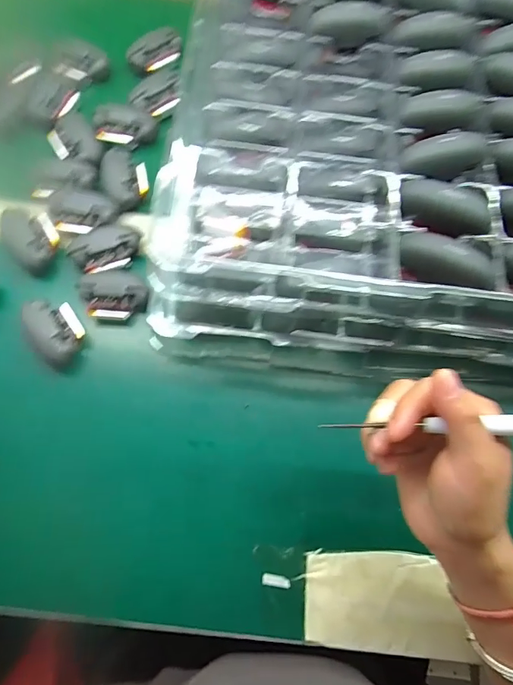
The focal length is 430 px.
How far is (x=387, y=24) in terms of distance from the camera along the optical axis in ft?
1.18

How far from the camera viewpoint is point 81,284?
366 millimetres

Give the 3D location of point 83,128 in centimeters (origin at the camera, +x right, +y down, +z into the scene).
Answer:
(-17.6, -21.8, 44.0)

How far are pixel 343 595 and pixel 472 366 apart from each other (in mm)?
217

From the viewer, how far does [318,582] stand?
0.32m

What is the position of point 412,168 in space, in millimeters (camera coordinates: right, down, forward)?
(112, -125, 310)

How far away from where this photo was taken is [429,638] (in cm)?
31.4

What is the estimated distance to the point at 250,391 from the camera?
366mm

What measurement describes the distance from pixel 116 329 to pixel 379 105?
29.1cm

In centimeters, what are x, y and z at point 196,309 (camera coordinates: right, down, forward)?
(-5.2, -2.8, 36.8)

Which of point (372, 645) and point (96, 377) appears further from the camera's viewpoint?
point (96, 377)

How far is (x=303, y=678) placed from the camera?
301mm

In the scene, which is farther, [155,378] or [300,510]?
[155,378]

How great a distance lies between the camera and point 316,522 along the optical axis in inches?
13.48

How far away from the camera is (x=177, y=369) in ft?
1.23

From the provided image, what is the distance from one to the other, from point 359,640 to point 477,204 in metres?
0.32

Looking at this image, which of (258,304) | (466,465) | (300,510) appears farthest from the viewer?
(300,510)

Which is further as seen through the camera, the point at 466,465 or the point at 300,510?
the point at 300,510

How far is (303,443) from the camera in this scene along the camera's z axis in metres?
0.35

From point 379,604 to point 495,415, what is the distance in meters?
0.18

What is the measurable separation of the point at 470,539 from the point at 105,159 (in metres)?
0.43

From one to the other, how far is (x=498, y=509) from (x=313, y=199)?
23.9cm

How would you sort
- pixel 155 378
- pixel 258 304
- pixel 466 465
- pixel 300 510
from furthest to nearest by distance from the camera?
pixel 155 378
pixel 300 510
pixel 258 304
pixel 466 465
